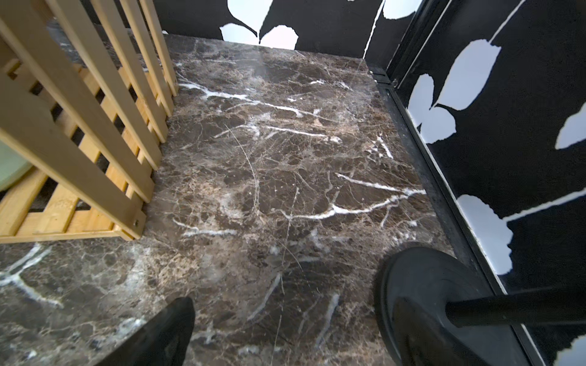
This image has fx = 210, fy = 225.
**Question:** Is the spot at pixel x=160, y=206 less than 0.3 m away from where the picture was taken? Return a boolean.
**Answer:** True

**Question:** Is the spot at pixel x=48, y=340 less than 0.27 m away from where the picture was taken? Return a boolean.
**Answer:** True

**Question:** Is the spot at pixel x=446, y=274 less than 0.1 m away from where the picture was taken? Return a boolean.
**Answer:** False

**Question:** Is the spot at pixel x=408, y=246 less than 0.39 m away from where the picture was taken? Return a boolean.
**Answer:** True

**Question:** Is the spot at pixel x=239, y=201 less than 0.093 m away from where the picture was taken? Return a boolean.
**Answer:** False

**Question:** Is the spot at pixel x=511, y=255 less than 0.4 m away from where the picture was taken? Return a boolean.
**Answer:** True

